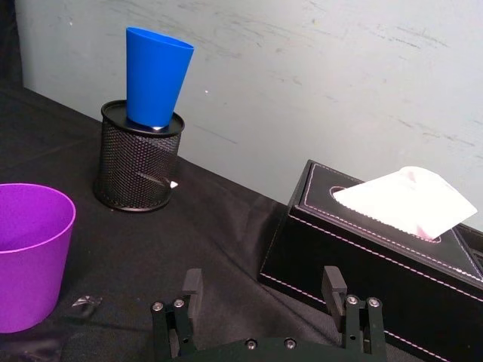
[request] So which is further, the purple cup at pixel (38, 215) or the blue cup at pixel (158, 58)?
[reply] blue cup
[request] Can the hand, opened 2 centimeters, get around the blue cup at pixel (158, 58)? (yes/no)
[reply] No
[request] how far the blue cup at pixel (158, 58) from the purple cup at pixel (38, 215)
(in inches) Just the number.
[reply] 6.2
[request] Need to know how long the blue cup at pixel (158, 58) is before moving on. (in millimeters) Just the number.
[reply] 94
